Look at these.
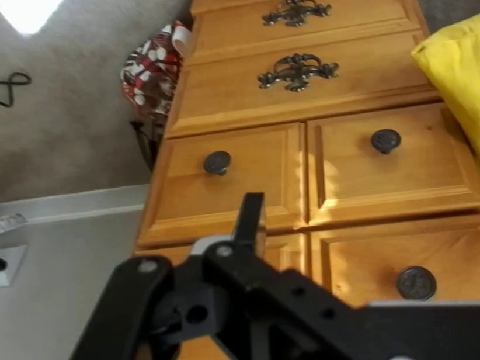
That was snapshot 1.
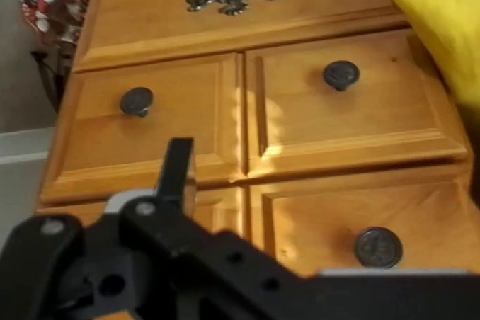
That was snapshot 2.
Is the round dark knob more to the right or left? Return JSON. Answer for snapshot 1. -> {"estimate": "right"}
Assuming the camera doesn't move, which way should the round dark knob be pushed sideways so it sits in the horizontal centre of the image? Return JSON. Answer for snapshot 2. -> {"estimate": "left"}
